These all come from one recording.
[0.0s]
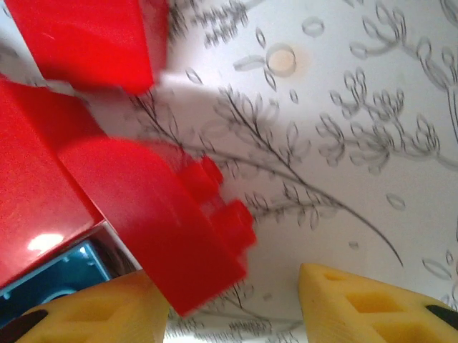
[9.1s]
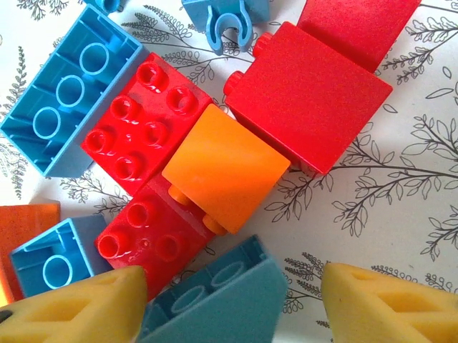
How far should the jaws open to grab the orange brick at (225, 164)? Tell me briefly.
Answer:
Looks like 0.031 m.
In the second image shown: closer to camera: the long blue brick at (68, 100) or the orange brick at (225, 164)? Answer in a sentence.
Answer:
The orange brick is nearer.
